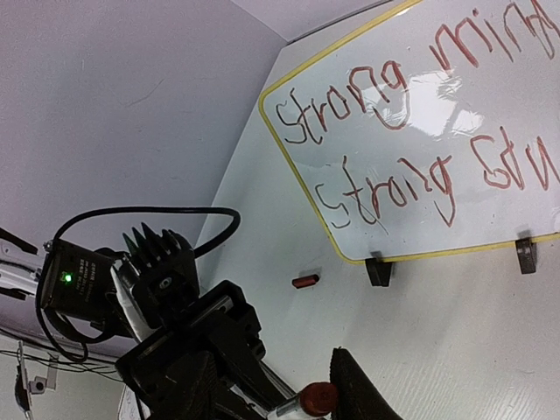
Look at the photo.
the small red cap seen at (304, 282) offset left or right of the fingertips (cm; positive means left) = -4
forward distance from the fingertips along the approach axis to the small red cap seen at (304, 282) (cm) = 26
